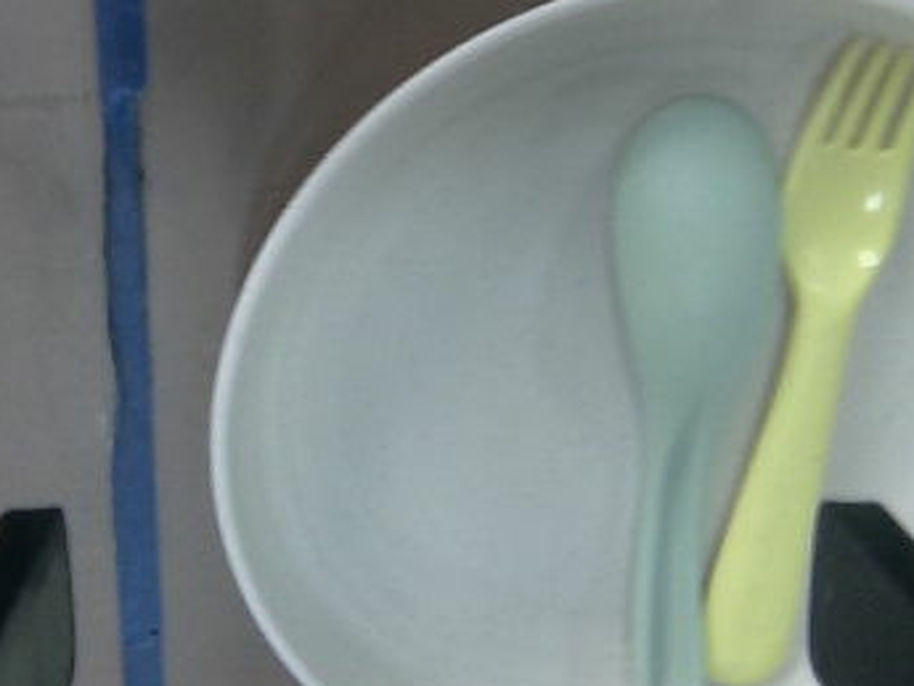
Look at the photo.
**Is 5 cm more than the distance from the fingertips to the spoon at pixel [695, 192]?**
nope

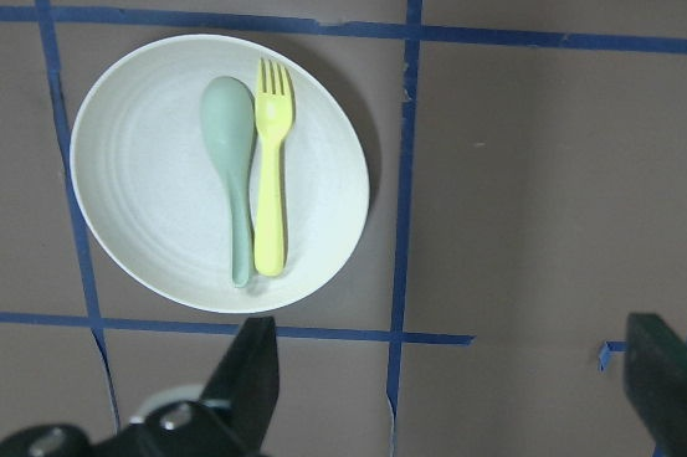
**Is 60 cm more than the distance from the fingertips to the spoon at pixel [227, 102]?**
yep

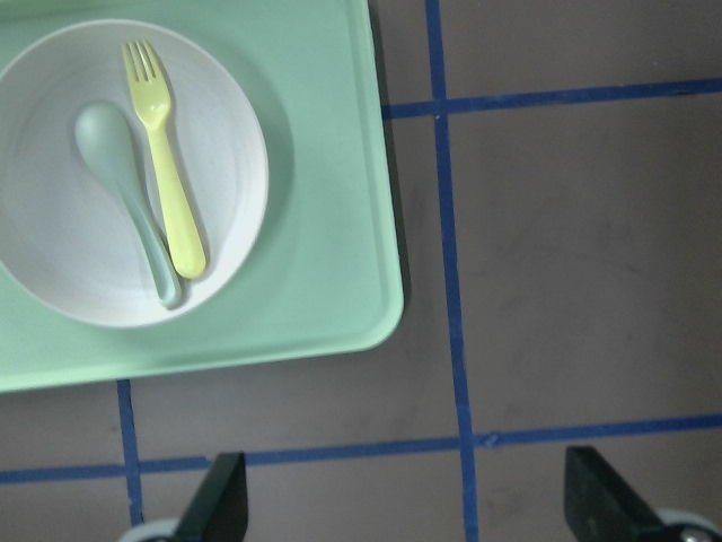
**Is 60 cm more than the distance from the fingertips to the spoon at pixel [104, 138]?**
yep

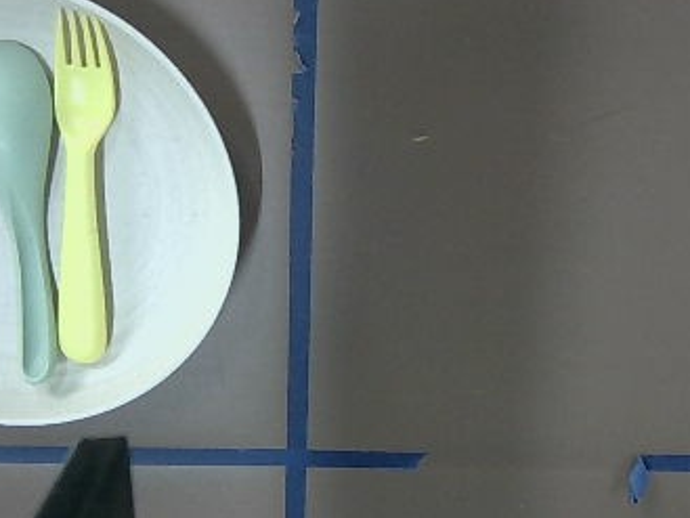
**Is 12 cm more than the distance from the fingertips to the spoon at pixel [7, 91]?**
nope

